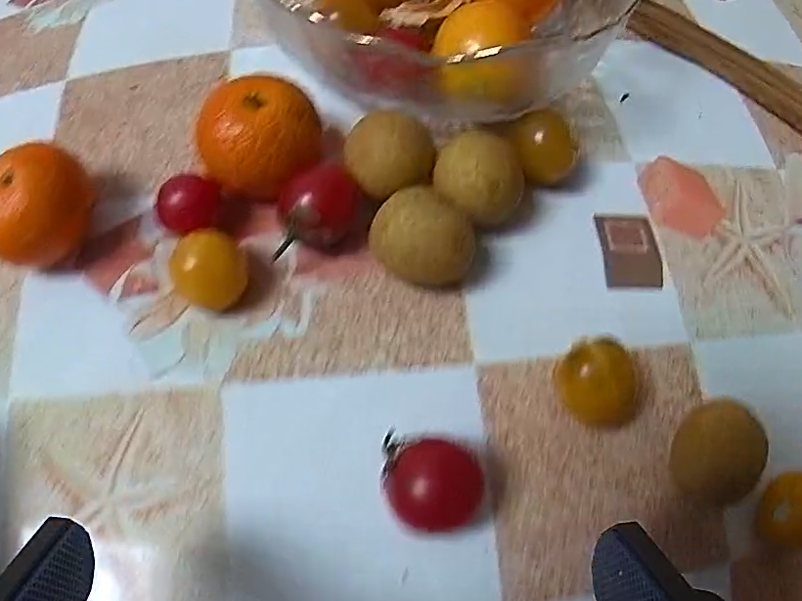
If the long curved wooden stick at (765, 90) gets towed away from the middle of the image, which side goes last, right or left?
Left.

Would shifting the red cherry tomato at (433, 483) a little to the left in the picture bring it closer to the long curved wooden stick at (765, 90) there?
No.

